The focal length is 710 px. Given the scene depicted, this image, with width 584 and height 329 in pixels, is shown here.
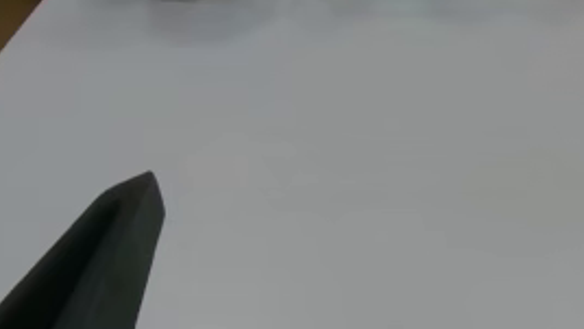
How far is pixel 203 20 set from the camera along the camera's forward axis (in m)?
0.49

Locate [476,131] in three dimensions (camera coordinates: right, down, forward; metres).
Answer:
(0.099, -0.017, 0.370)

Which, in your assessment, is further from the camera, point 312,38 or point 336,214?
point 312,38

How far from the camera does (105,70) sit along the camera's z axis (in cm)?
45.2

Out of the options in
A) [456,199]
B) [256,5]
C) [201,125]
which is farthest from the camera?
[256,5]

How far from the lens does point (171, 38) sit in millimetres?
478

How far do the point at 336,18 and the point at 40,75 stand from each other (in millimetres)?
190

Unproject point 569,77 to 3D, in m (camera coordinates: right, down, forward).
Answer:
(0.164, -0.052, 0.404)

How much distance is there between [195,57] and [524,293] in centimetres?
26.2

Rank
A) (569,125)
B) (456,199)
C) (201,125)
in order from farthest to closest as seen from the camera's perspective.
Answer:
(201,125) > (569,125) > (456,199)

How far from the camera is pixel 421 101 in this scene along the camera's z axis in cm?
39.7

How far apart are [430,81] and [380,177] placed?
0.304 feet

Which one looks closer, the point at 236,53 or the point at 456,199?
the point at 456,199

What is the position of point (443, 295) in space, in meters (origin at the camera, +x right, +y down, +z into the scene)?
(0.063, 0.054, 0.284)

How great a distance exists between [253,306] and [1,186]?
0.16m

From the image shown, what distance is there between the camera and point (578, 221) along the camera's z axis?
0.31 m

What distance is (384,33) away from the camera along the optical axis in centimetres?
46.1

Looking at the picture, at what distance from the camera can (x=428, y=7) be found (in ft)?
1.59

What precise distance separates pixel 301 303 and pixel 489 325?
0.08 m

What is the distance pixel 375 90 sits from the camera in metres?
0.41

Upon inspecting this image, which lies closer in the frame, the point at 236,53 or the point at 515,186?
the point at 515,186

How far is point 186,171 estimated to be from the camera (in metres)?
0.37

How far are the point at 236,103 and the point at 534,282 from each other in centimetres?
20.2
